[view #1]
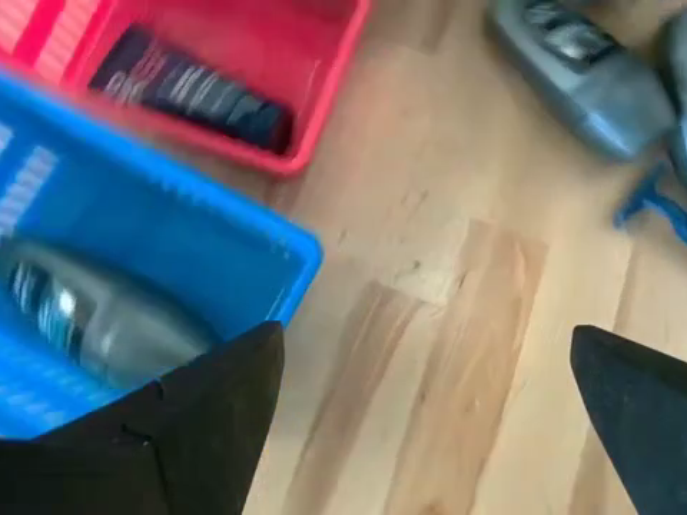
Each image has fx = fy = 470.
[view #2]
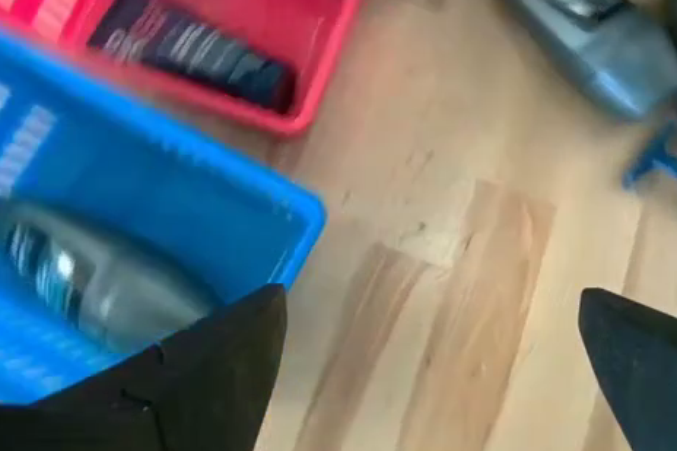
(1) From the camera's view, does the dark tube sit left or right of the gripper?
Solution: Left.
